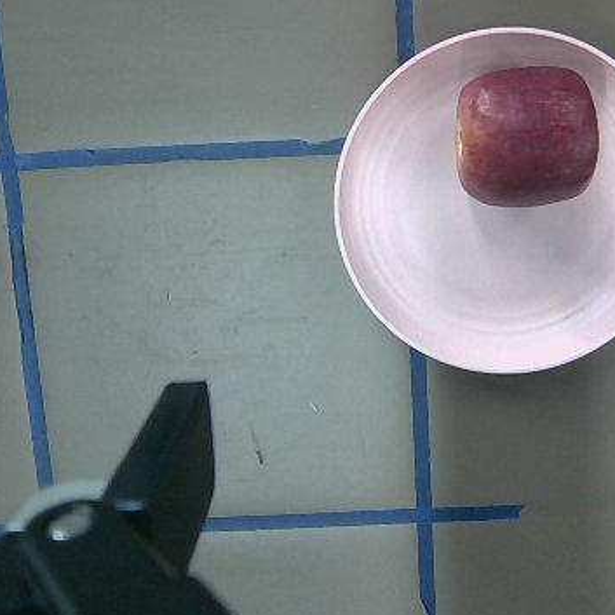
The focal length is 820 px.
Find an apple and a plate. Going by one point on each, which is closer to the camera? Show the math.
Apple: at (527, 141), depth ~ 39.5 cm
Plate: at (492, 290), depth ~ 48.6 cm
Depths: 39.5 < 48.6
Closer to the camera: apple
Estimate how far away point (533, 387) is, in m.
0.502
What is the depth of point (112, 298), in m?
0.494
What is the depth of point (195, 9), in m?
0.467
